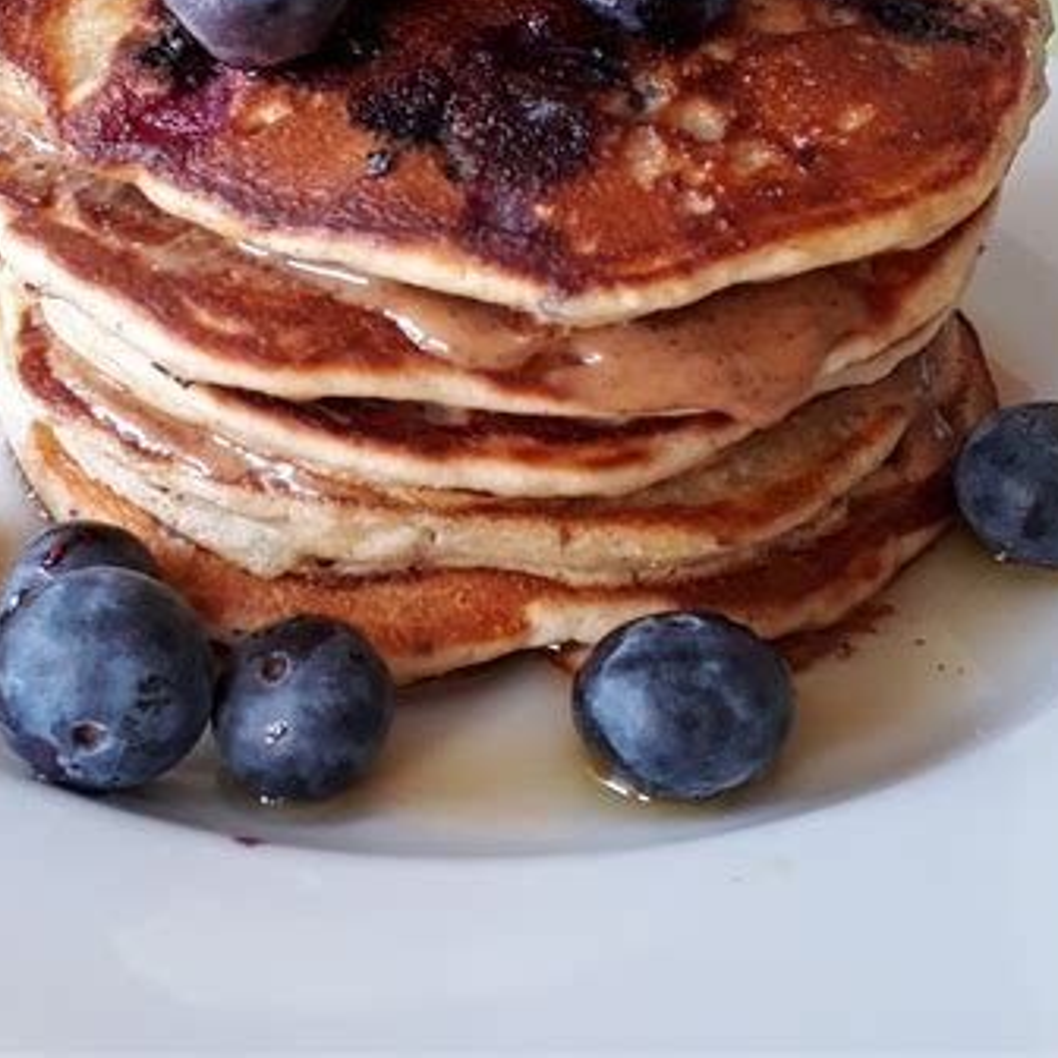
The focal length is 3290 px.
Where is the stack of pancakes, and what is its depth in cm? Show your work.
Location: (495, 275)
Opposite edges: (4, 256), (958, 294)
Apparent size = √((958 − 4)² + (294 − 256)²) = 955 px
Physical size ≈ 8.1 cm
Depth = focal length × physical size / apparent size = 3290 × 8.1 / 955 = 27.9 cm
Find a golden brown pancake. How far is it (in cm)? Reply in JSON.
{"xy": [530, 102], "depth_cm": 27.6}
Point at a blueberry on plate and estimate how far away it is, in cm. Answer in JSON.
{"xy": [102, 678], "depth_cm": 25.8}
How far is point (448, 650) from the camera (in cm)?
27.7
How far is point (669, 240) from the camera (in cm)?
26.7
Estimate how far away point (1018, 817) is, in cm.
25.3
